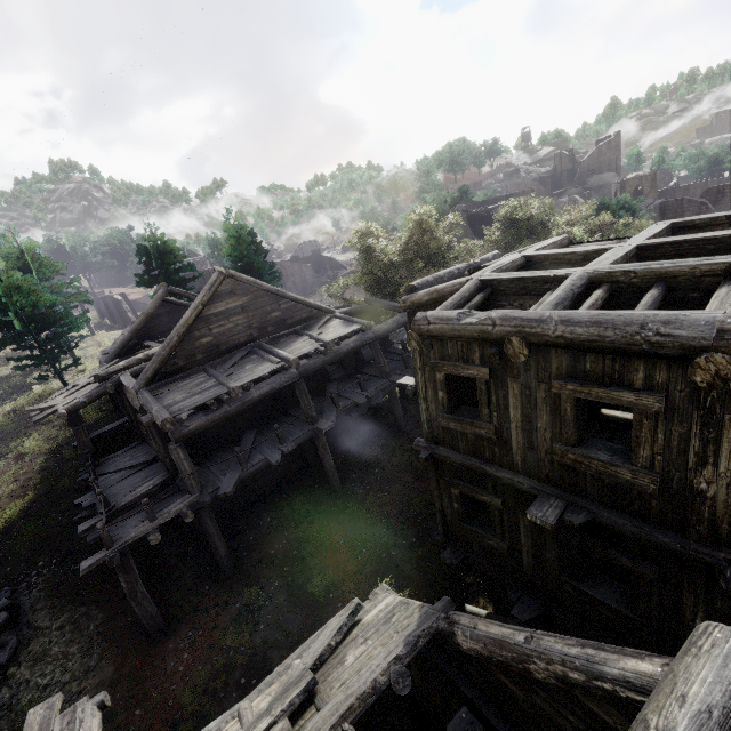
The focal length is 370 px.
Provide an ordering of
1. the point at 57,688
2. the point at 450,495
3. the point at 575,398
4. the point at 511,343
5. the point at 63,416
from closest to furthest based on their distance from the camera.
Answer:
the point at 575,398 < the point at 511,343 < the point at 450,495 < the point at 57,688 < the point at 63,416

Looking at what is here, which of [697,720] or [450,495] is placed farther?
[450,495]

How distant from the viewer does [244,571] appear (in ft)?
40.6

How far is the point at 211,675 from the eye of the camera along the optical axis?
9.92m

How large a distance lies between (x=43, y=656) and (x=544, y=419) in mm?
15611

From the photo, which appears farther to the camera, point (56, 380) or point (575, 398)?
point (56, 380)

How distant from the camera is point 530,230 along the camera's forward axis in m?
23.4

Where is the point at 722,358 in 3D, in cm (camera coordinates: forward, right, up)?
(382, 373, 8)

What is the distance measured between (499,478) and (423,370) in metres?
2.48

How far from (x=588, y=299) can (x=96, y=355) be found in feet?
144

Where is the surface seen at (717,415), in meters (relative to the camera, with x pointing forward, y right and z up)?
(4.10, 3.95, -0.56)

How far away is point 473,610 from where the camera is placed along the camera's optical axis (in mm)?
9406

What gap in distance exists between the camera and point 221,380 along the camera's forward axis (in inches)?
492

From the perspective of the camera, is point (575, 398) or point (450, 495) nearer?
point (575, 398)

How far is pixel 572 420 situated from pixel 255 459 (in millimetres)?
10254

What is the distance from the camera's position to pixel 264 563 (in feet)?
41.1

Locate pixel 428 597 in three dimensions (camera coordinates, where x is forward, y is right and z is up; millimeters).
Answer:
(11000, 1908, -6995)

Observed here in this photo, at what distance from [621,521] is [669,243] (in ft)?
18.0

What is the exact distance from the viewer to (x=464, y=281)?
28.5ft

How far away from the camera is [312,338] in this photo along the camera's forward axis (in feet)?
49.1

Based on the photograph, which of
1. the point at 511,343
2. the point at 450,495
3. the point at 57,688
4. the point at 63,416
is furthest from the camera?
the point at 63,416

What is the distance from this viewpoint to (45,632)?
11602 millimetres

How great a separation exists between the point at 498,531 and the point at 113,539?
1050cm
